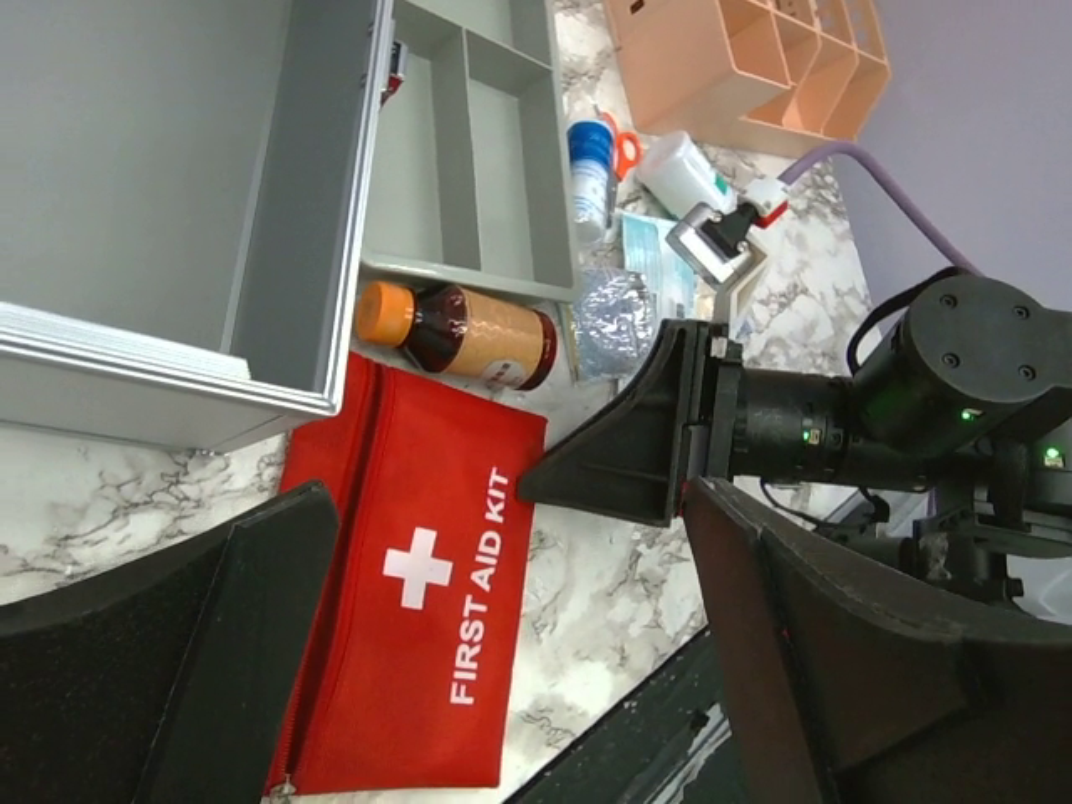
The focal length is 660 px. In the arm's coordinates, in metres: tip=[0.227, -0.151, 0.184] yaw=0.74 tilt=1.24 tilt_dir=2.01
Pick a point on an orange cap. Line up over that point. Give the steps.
Orange cap: pixel (386, 305)
Spot straight below the gripper: (260, 534)
Error right in the image ≈ 0.034 m
Error up in the image ≈ 0.101 m
Image right, in the arm's axes = (cos(yaw), sin(yaw)) = (cos(0.74), sin(0.74)) = (0.738, 0.674)
Image up, in the arm's axes = (-sin(yaw), cos(yaw)) = (-0.674, 0.738)
Move = error right * image right + error up * image up = 0.034 * (0.738, 0.674) + 0.101 * (-0.674, 0.738) = (-0.043, 0.097) m
New position = tip + move = (0.227, -0.151) + (-0.043, 0.097) = (0.184, -0.054) m
Length of the move = sqrt((-0.043)^2 + 0.097^2) = 0.106 m
Lined up already (within 0.02 m)? 0.106 >= 0.02, so no
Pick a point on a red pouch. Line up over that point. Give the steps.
Red pouch: pixel (399, 695)
Spot straight below the gripper: (260, 534)
Error right in the image ≈ 0.061 m
Error up in the image ≈ -0.068 m
Image right, in the arm's axes = (cos(yaw), sin(yaw)) = (cos(0.74), sin(0.74)) = (0.738, 0.674)
Image up, in the arm's axes = (-sin(yaw), cos(yaw)) = (-0.674, 0.738)
Move = error right * image right + error up * image up = 0.061 * (0.738, 0.674) + (-0.068) * (-0.674, 0.738) = (0.091, -0.009) m
New position = tip + move = (0.227, -0.151) + (0.091, -0.009) = (0.318, -0.160) m
Length of the move = sqrt(0.091^2 + (-0.009)^2) = 0.091 m
Lined up already (within 0.02 m)? 0.091 >= 0.02, so no
